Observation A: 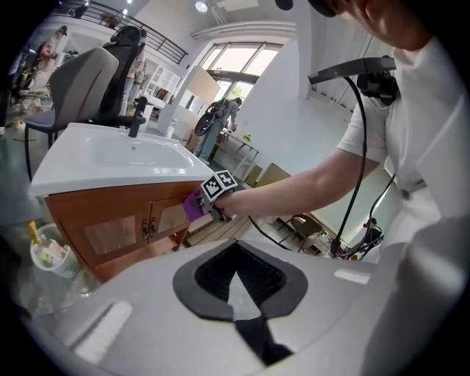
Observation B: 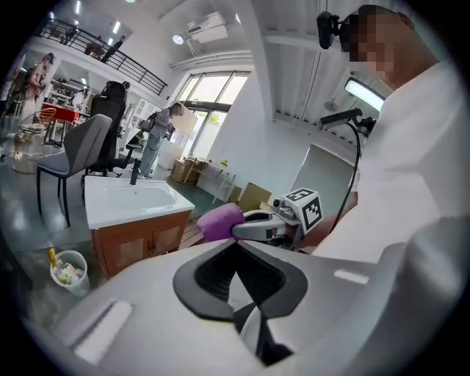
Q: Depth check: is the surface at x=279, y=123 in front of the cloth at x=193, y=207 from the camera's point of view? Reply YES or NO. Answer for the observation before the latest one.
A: NO.
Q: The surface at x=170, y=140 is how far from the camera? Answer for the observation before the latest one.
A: 0.62m.
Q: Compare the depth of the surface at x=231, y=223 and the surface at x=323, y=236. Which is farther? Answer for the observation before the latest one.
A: My answer is the surface at x=323, y=236.
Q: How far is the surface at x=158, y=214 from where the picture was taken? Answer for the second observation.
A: About 0.52m from the camera.
